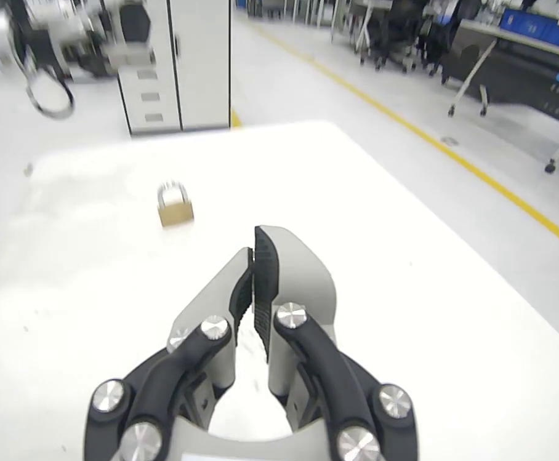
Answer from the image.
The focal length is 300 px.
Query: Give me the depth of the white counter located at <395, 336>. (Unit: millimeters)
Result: The depth is 293 mm.
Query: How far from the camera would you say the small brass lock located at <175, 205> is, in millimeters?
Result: 378 mm.
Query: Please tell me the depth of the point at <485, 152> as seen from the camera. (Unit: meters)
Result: Its depth is about 2.453 m.
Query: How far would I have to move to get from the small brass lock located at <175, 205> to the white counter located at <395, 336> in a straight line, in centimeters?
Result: My estimate is 29.4 cm.
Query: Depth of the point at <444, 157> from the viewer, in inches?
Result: The point at <444, 157> sits about 91.9 in away.
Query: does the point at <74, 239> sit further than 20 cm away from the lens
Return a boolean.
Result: true
